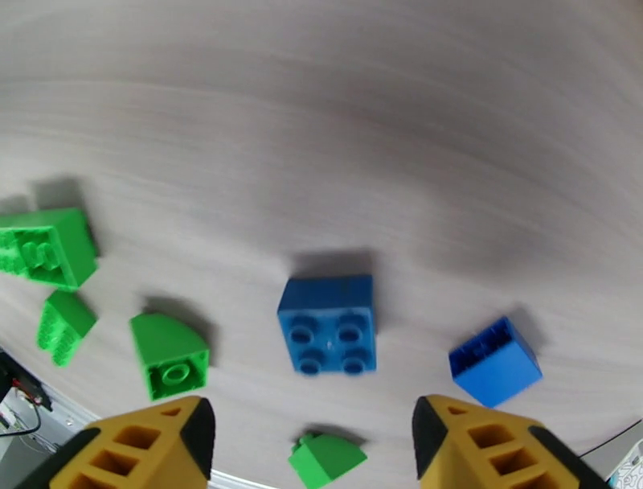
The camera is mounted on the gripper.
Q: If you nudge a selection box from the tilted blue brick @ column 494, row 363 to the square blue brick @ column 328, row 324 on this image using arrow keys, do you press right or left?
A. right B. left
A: B. left
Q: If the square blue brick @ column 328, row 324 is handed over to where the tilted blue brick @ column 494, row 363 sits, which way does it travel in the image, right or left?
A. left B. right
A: B. right
